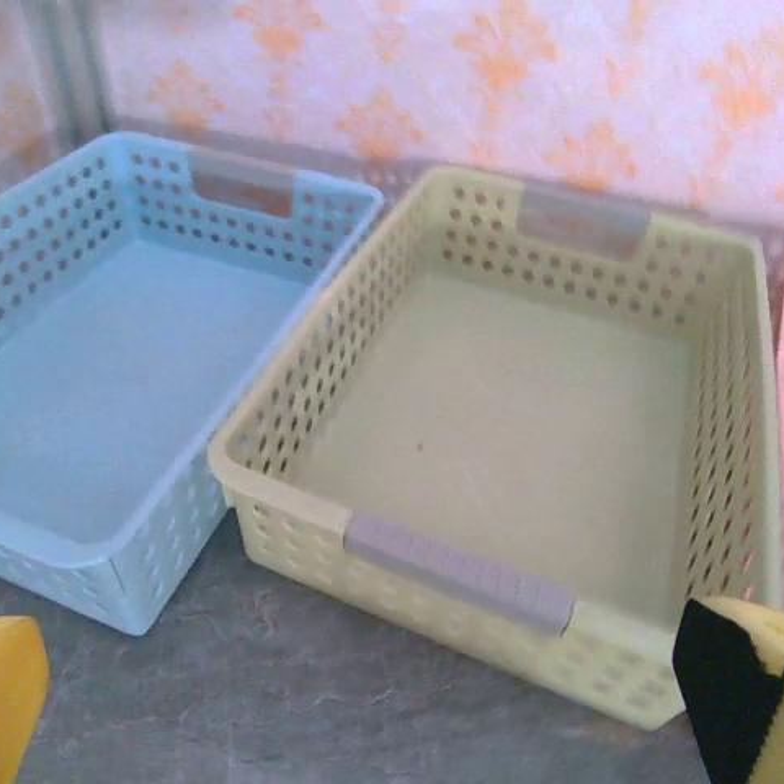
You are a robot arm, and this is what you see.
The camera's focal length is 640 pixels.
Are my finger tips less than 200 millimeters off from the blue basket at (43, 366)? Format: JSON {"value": false}
